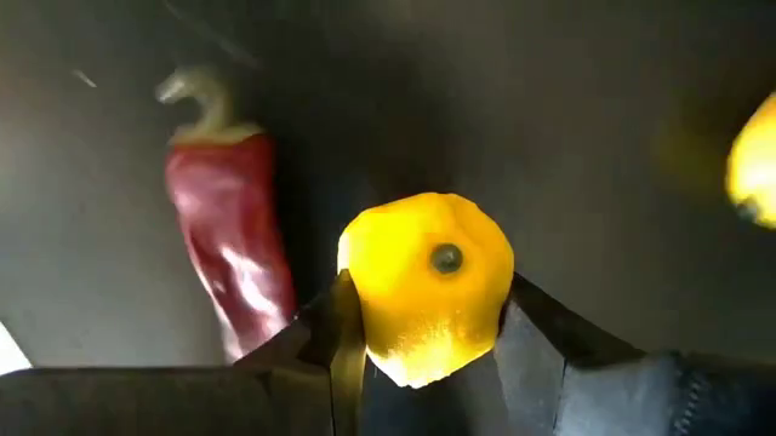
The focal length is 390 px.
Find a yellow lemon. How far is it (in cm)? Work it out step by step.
Position in the image: (423, 285)
Opposite edges: (406, 199), (461, 367)
Size in the image = sqrt((461 - 406)^2 + (367 - 199)^2) = 177 px
Real size ≈ 4.1 cm
Distance = focal length * real size / size in the image = 390 * 4.1 / 177 = 9.0 cm
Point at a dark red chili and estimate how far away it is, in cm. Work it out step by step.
Position in the image: (230, 242)
Opposite edges: (178, 220), (274, 205)
Size in the image = sqrt((274 - 178)^2 + (220 - 205)^2) = 97 px
Real size ≈ 3.4 cm
Distance = focal length * real size / size in the image = 390 * 3.4 / 97 = 13.7 cm
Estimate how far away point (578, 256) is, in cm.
16.6
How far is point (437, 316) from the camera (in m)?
0.08
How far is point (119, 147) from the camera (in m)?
0.15
